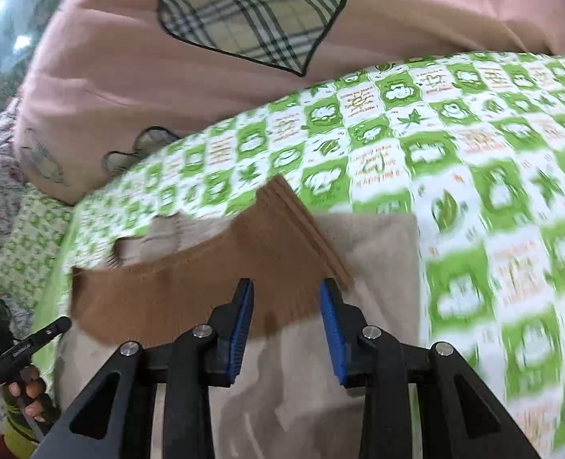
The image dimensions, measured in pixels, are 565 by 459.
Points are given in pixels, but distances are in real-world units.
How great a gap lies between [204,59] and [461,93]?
27.4cm

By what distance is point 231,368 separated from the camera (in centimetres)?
6.6

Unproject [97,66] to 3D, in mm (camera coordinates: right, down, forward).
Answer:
(-257, -222, 216)

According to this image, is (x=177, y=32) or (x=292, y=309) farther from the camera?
(x=177, y=32)

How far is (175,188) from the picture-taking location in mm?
284

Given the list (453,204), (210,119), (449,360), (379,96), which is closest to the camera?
(449,360)

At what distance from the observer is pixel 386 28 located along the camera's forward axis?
0.17 m

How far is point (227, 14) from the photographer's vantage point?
187mm

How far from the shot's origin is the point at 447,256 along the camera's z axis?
0.12 m

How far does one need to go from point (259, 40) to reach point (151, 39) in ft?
0.44

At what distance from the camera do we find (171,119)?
0.30 metres

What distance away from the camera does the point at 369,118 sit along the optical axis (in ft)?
0.63

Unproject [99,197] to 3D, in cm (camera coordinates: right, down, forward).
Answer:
(-38.5, -6.4, 42.1)

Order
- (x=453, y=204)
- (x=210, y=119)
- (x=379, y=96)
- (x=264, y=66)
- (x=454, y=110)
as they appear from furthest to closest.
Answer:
(x=210, y=119) > (x=264, y=66) > (x=379, y=96) > (x=454, y=110) > (x=453, y=204)

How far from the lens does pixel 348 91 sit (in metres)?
0.21

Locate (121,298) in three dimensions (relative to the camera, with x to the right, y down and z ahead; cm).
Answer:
(-17.0, 7.3, 21.8)

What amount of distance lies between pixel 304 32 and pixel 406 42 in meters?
0.11

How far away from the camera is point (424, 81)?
0.18 meters

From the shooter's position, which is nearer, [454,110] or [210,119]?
[454,110]

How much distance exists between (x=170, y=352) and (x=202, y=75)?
0.979ft

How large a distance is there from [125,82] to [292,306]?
0.34 meters

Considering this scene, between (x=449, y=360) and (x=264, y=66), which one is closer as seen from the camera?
(x=449, y=360)

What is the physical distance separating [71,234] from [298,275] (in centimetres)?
60.7
